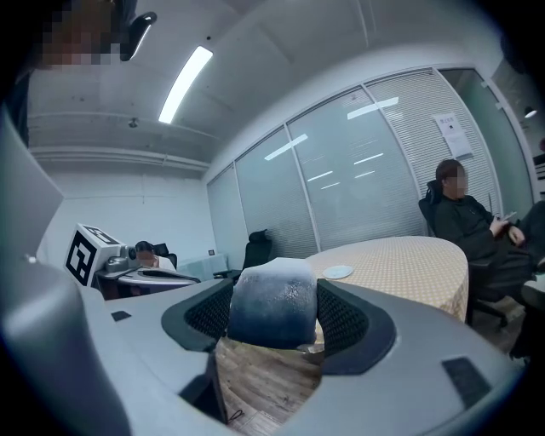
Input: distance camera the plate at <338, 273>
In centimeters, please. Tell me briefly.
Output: 56.5 cm or so.
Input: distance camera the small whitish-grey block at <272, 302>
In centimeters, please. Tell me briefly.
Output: 7.8 cm or so.
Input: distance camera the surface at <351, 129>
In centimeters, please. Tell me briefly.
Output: 105.6 cm or so.
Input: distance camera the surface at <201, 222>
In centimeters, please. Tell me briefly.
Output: 250.8 cm or so.
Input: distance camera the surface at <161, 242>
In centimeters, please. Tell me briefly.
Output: 192.5 cm or so.
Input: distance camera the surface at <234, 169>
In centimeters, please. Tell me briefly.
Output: 208.9 cm or so.
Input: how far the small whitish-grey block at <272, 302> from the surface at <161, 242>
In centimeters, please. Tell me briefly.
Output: 282.1 cm or so.
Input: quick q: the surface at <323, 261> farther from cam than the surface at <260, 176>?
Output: no
